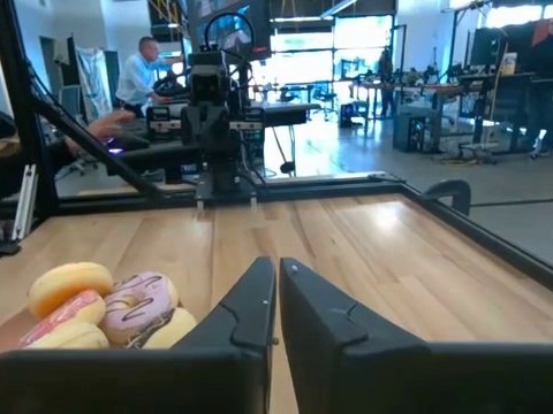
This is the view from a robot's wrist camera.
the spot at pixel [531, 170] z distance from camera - 3.73 metres
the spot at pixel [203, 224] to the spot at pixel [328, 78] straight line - 4.35 metres
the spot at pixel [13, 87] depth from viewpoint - 0.64 metres
